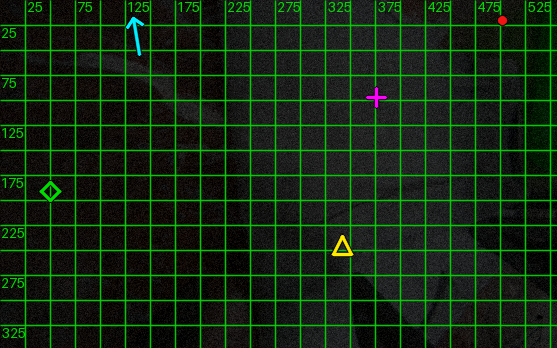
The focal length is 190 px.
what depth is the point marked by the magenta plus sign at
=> approx. 12.0 cm
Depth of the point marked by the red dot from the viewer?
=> approx. 28.4 cm
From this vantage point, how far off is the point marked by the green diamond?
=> approx. 7.2 cm
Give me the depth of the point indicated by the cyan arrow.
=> approx. 8.1 cm
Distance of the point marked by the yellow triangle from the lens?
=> approx. 10.4 cm
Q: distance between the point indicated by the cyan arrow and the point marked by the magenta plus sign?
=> approx. 12.8 cm
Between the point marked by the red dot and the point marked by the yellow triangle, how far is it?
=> approx. 42.1 cm
